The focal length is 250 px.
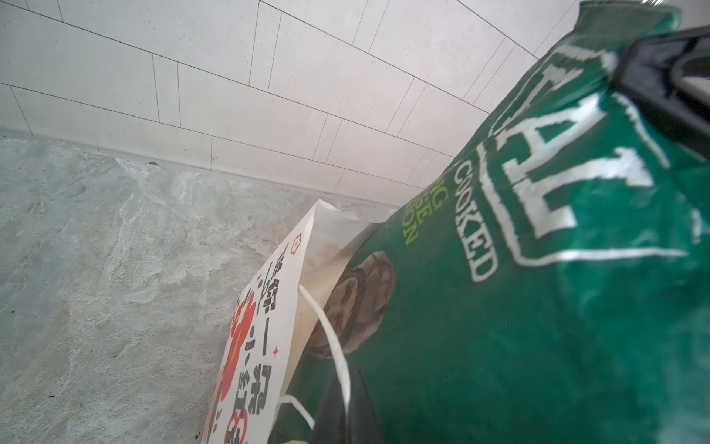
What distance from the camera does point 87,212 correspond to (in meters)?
0.417

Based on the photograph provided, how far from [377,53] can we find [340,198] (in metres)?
0.343

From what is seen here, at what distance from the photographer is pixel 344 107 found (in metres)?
0.584

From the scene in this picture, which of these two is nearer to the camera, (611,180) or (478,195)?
(611,180)

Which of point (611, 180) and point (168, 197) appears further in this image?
point (168, 197)

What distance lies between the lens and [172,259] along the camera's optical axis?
1.395ft

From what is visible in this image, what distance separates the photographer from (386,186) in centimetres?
78.5

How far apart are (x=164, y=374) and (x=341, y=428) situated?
1.237 feet

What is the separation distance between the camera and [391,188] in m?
0.800

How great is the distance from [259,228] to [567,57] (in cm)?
52.4

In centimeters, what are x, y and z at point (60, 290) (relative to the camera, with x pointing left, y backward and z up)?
(39.0, -33.9, -6.9)

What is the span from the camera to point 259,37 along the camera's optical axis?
0.463 metres

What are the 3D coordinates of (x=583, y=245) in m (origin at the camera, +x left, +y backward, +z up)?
(-0.062, -0.064, -0.002)

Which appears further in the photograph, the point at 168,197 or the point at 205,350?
the point at 168,197

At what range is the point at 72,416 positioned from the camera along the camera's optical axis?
275 millimetres

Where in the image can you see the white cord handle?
(334,337)

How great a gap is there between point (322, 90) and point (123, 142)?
0.443m

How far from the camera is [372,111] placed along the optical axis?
60.3 centimetres
